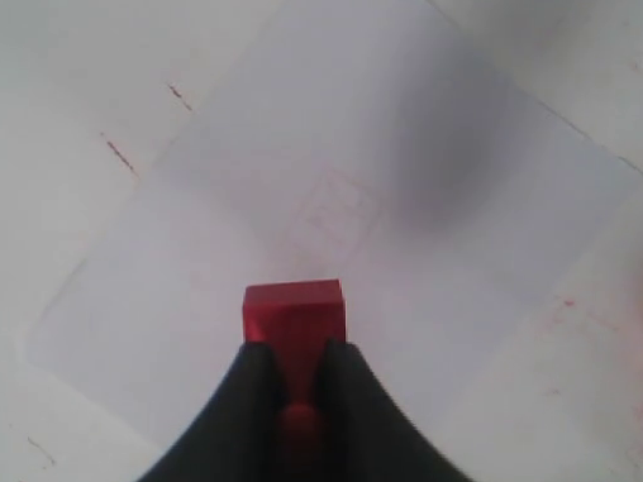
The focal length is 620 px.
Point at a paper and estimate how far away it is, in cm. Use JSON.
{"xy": [365, 154], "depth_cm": 17.0}
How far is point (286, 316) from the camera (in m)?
0.114
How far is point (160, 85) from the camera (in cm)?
16.8
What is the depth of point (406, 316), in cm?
17.6
